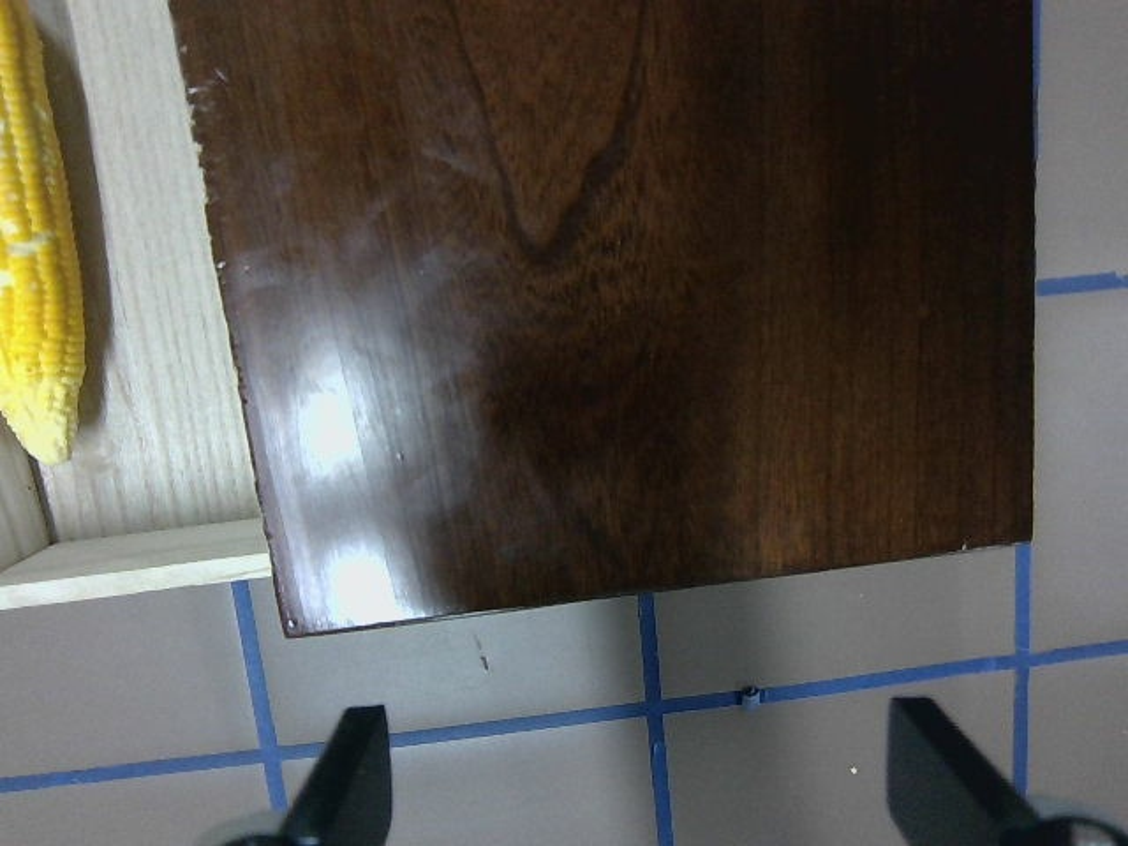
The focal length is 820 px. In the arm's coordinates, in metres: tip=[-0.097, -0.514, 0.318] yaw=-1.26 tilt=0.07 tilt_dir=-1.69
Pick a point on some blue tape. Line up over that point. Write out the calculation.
Blue tape: at (252, 668)
Where the gripper would land: (586, 550)
Offset right in the image ≈ -0.189 m
Offset up in the image ≈ -0.134 m
Image right, in the arm's axes = (cos(yaw), sin(yaw)) = (cos(-1.26), sin(-1.26)) = (0.306, -0.952)
Image up, in the arm's axes = (-sin(yaw), cos(yaw)) = (0.952, 0.306)
Move = offset right * image right + offset up * image up = -0.189 * (0.306, -0.952) + (-0.134) * (0.952, 0.306) = (-0.185, 0.139) m
Target = tip + move = (-0.097, -0.514) + (-0.185, 0.139) = (-0.282, -0.375) m
Length of the move = sqrt((-0.185)^2 + 0.139^2) = 0.231 m
Lined up before moving (within 0.02 m)? 0.231 >= 0.02, so no
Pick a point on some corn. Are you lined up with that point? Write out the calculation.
Corn: at (41, 286)
Where the gripper would land: (586, 550)
Offset right in the image ≈ -0.242 m
Offset up in the image ≈ 0.094 m
Image right, in the arm's axes = (cos(yaw), sin(yaw)) = (cos(-1.26), sin(-1.26)) = (0.306, -0.952)
Image up, in the arm's axes = (-sin(yaw), cos(yaw)) = (0.952, 0.306)
Move = offset right * image right + offset up * image up = -0.242 * (0.306, -0.952) + 0.094 * (0.952, 0.306) = (0.015, 0.259) m
Target = tip + move = (-0.097, -0.514) + (0.015, 0.259) = (-0.082, -0.255) m
Length of the move = sqrt(0.015^2 + 0.259^2) = 0.259 m
Lined up (within 0.02 m)? 0.259 >= 0.02, so no
